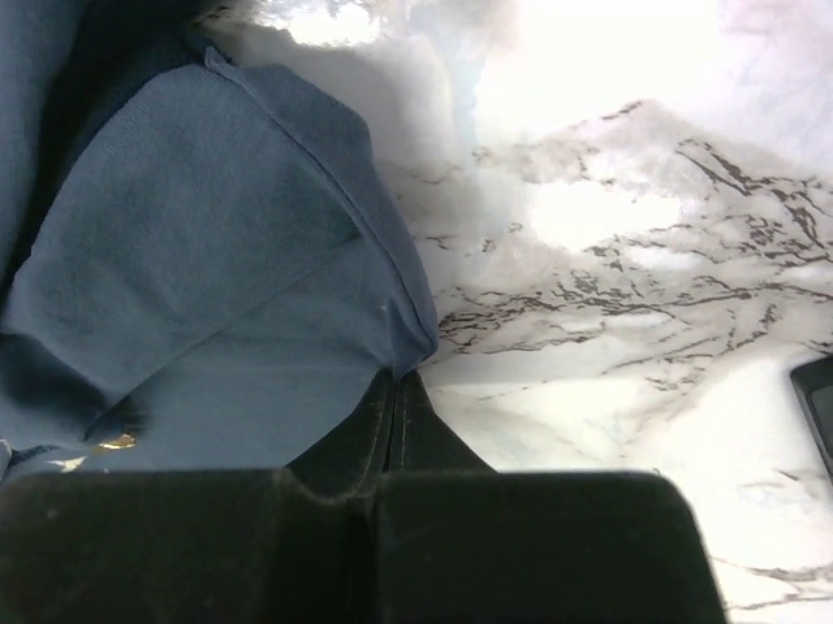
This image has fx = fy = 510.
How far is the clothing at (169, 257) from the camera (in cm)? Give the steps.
True span ~ 9.6 cm
Opposite edges: (21, 263), (414, 249)
Span in the image = sqrt((414 - 21)**2 + (263 - 249)**2) = 393 px
Distance = focal length * true span / span in the image = 510 * 9.6 / 393 = 12.5 cm
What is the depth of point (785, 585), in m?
0.18
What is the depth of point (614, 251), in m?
0.13
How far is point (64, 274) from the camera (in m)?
0.12
